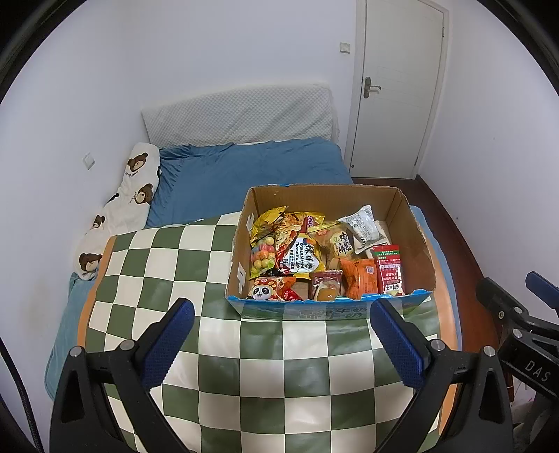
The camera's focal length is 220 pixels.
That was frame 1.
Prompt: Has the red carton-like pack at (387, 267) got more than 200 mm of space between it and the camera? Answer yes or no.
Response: yes

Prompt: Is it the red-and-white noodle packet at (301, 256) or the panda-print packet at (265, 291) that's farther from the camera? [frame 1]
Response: red-and-white noodle packet

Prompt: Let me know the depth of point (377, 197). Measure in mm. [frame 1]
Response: 422

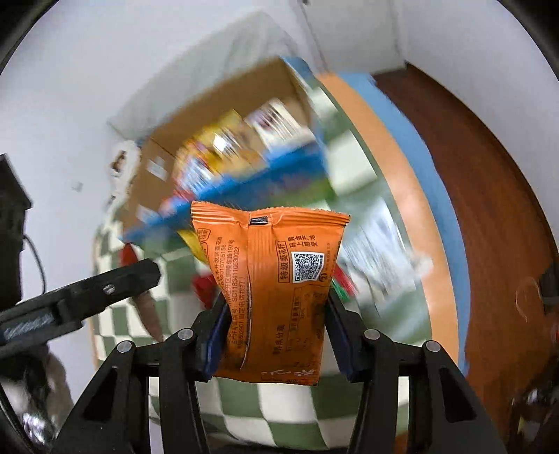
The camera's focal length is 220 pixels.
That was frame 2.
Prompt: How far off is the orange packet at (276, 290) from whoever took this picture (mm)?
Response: 106

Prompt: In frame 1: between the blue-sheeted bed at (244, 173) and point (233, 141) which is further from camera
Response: point (233, 141)

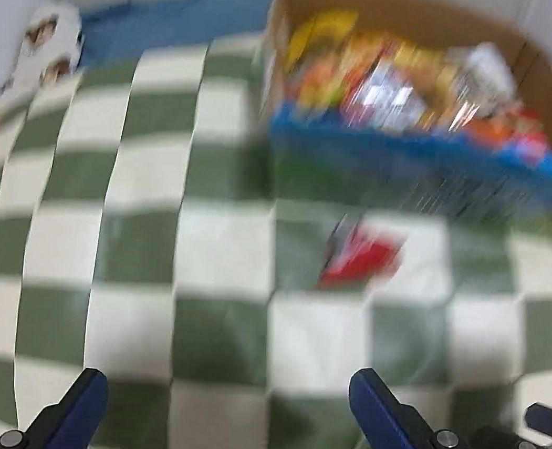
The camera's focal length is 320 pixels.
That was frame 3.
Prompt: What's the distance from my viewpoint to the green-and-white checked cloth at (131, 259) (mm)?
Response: 238

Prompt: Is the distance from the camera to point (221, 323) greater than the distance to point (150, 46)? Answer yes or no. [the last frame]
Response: no

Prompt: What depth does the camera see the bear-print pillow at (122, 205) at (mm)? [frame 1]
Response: 971

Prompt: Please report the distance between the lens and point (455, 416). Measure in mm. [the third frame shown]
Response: 193

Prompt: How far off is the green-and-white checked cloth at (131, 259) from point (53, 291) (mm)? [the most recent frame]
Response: 77

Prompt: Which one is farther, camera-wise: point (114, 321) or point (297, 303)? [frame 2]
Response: point (114, 321)

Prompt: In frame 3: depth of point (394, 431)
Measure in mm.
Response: 72

